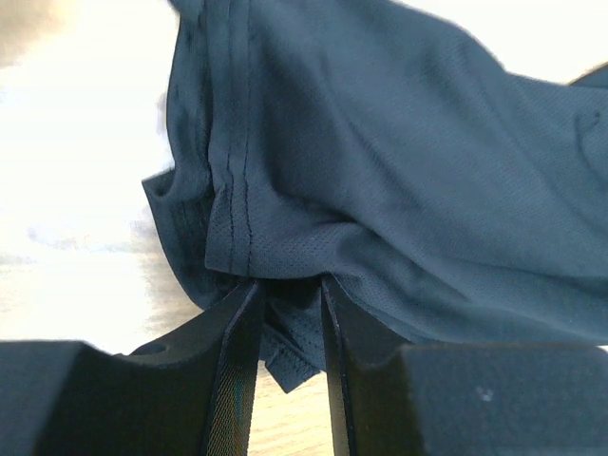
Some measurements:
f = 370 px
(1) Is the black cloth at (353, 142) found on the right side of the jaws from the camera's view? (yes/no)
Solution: yes
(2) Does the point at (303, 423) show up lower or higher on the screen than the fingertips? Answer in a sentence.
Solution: In the photo, the point at (303, 423) appears lower than the fingertips.
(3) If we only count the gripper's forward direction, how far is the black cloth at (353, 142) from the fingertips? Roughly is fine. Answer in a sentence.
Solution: Looking down the gripper's axis, the fingertips are behind the black cloth at (353, 142) by 3 centimetres.
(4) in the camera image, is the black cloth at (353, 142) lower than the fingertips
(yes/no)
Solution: No.
